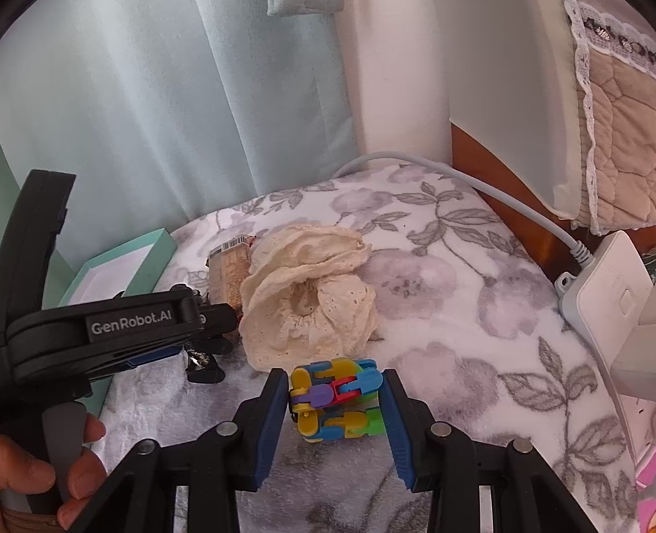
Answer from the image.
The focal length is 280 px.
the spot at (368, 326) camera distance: 15 centimeters
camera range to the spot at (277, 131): 28 centimeters
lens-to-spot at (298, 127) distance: 28 centimeters
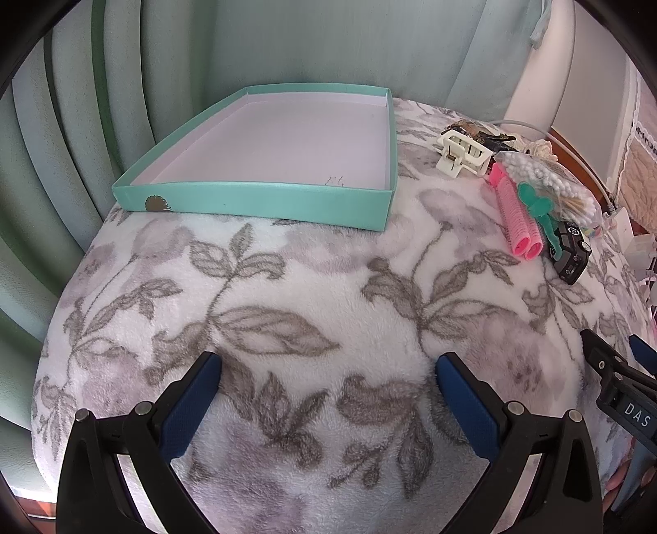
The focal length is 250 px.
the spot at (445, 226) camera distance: 15 centimeters
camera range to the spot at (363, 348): 11 centimeters
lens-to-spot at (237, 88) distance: 31 centimeters
